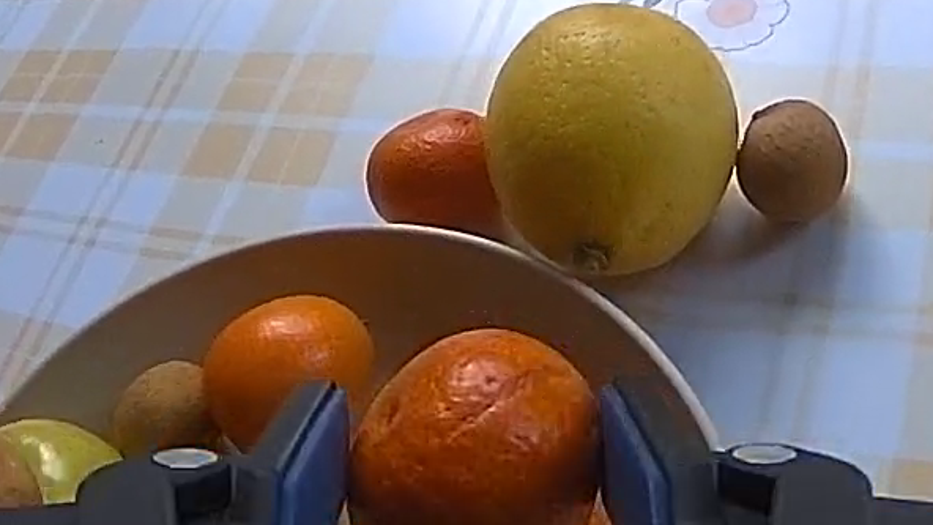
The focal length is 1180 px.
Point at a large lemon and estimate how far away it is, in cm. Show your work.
Location: (609, 117)
Endpoints: (611, 3), (611, 275)
Size in pixels = 275 − 3 = 272 px
Physical size ≈ 5.7 cm
Depth = focal length × physical size ÷ size in pixels = 1180 × 5.7 ÷ 272 = 24.7 cm
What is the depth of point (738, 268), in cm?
25.6
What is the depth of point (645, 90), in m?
0.24
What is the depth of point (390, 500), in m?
0.13
